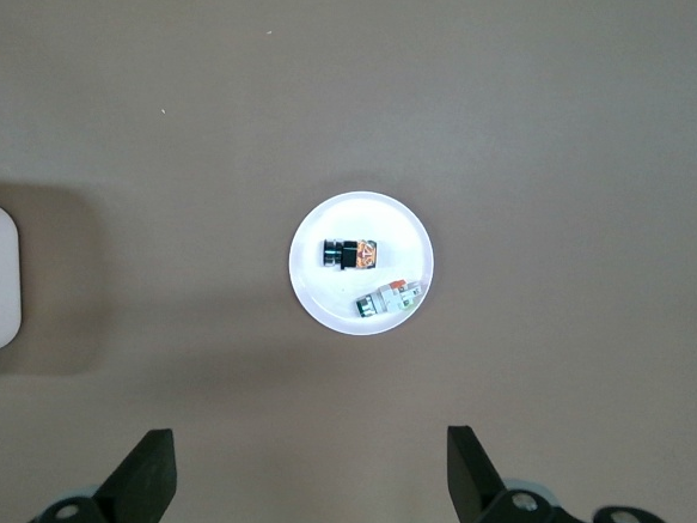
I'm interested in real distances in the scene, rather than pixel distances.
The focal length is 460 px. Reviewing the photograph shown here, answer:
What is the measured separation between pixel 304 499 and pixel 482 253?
42.1 cm

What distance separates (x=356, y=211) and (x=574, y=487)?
19.31 inches

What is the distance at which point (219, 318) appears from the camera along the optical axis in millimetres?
617

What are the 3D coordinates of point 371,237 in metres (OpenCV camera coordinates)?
(0.029, -0.031, 0.605)

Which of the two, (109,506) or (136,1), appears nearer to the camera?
(109,506)

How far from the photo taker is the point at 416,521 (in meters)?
0.647

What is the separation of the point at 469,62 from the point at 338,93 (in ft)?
0.554

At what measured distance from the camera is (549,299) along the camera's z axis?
0.616 metres

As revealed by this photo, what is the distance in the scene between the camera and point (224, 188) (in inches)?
23.64

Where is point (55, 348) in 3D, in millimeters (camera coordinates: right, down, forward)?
(-401, 120, 620)

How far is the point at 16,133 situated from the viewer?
0.591 metres

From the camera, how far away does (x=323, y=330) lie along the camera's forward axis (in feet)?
2.031

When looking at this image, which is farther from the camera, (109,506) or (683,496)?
(683,496)

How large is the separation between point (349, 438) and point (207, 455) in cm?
20.0

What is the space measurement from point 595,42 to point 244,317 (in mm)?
572

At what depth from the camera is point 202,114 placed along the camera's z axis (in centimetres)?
59.1

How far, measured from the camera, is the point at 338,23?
58.1 cm

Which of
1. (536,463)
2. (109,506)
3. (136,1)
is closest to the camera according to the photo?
(109,506)

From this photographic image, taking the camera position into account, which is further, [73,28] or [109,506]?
[73,28]

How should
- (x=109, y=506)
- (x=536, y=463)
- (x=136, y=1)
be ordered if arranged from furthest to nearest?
(x=536, y=463), (x=136, y=1), (x=109, y=506)

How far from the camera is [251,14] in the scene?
22.80 inches

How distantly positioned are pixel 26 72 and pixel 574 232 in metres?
0.737

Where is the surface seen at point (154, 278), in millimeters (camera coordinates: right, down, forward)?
(-258, 22, 611)
